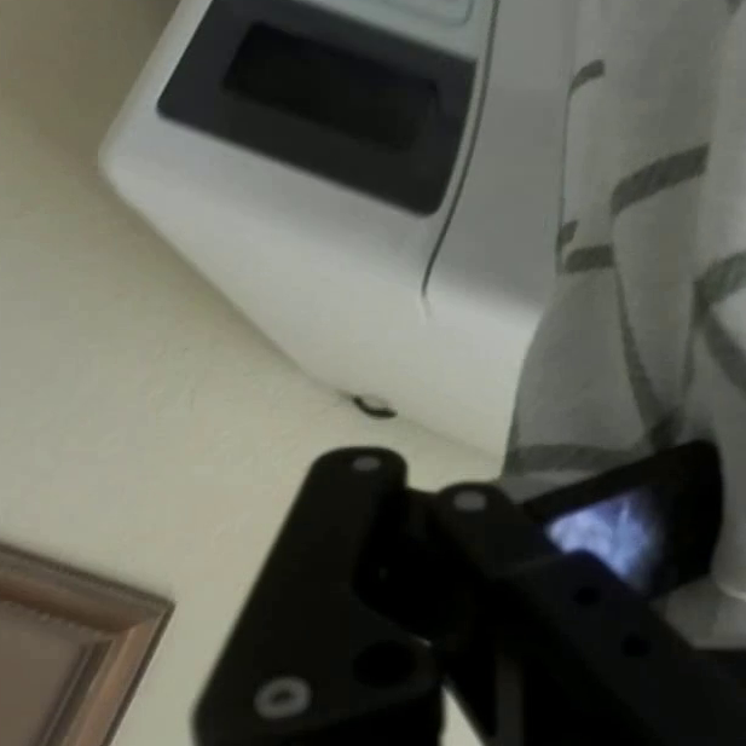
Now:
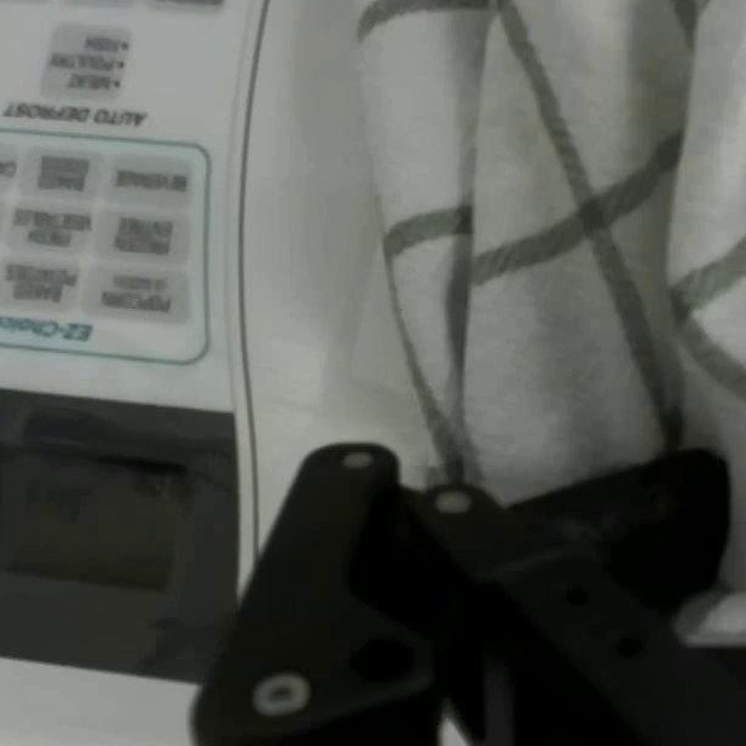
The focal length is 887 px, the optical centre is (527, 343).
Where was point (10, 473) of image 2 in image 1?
[317, 58]
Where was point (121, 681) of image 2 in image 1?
[362, 202]
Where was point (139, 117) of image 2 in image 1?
out of view
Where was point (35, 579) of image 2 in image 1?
[320, 126]
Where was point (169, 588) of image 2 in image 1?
[408, 155]
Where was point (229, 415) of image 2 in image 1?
[471, 62]
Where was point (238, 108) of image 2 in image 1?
out of view
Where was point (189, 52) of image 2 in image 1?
out of view
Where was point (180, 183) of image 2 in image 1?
out of view
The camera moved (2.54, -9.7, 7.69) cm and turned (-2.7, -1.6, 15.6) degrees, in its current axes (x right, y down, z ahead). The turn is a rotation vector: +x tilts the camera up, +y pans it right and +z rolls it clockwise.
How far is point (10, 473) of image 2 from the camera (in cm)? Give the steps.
Match in image 1: (317, 58)
Lens distortion: small
With the camera's turn undone = (317, 58) rotated by (2.7, 1.6, -15.6) degrees = (265, 79)
Parallax in y = 79 − 473 = -394 px
Pixels from centre = 79 − 343 = -264 px
Depth = (focal length × move down − pixels from centre × move ahead) ÷ parallax = (887 × (-9.7) − (-264) × 7.69) ÷ (-394) = (-8603.9 − (-2030.16)) ÷ (-394) = -6573.74 ÷ (-394) = 16.7 cm
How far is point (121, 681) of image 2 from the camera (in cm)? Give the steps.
Match in image 1: (362, 202)
Lens distortion: small
With the camera's turn undone = (362, 202) rotated by (2.7, 1.6, -15.6) degrees = (349, 207)
Parallax in y = 207 − 681 = -474 px
Pixels from centre = 207 − 343 = -136 px
Depth = (focal length × move down − pixels from centre × move ahead) ÷ parallax = (887 × (-9.7) − (-136) × 7.69) ÷ (-474) = (-8603.9 − (-1045.84)) ÷ (-474) = -7558.06 ÷ (-474) = 15.9 cm
